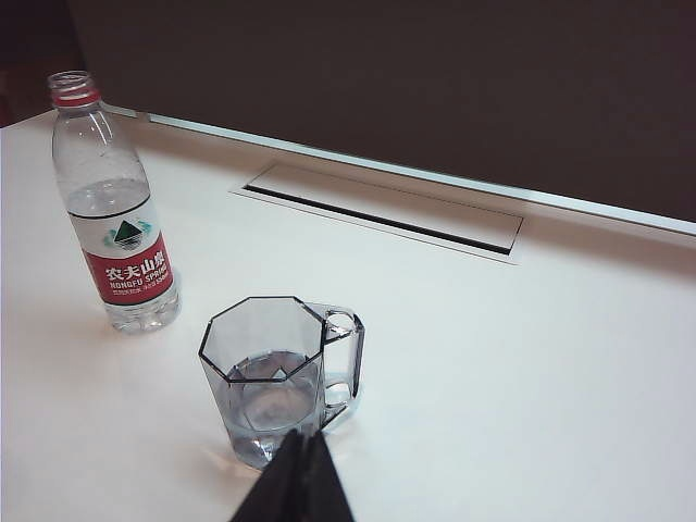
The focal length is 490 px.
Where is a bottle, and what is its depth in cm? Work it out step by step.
Position in the image: (114, 206)
Edge pixels: (68, 72), (148, 330)
Size in pixels = √((148 − 68)² + (330 − 72)²) = 270 px
Actual size ≈ 22.6 cm
Depth = focal length × actual size / size in pixels = 490 × 22.6 / 270 = 41.0 cm
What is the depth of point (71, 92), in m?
0.35
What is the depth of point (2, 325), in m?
0.47
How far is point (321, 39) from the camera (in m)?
0.67
